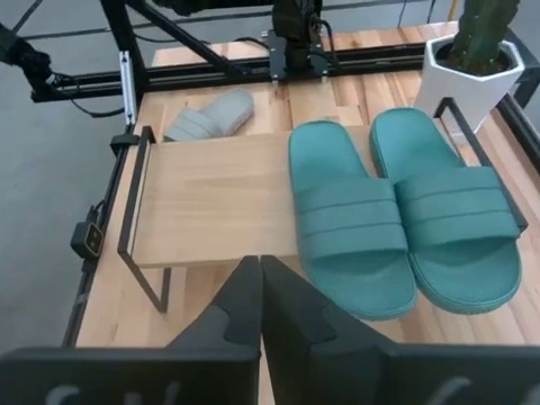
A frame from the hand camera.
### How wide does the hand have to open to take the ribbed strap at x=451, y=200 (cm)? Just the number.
9.7

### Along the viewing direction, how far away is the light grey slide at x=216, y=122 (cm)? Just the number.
70.6

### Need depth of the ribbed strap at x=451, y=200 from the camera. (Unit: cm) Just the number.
34.2

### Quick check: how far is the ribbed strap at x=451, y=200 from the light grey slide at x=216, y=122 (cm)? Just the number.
45.9

